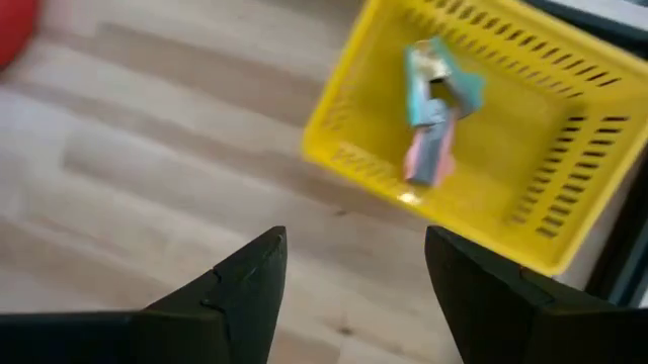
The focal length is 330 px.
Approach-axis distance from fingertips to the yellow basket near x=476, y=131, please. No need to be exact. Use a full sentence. Counting only the direction the gripper points, the yellow basket near x=476, y=131 is ahead of the jaw tips by 12 centimeters.
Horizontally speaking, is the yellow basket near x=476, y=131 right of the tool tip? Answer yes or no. yes
